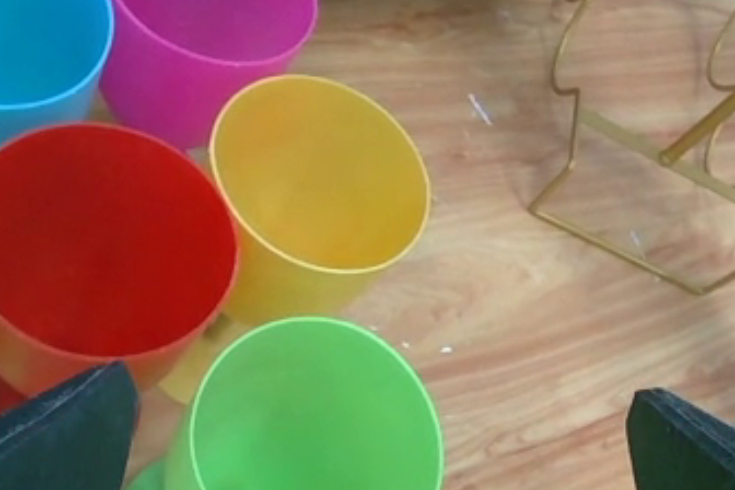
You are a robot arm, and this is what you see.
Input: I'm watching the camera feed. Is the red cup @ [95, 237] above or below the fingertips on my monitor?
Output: The red cup @ [95, 237] appears above the fingertips in the photo.
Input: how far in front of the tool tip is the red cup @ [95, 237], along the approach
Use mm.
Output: That'd be 136 millimetres.
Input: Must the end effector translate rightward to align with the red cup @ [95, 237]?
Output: no
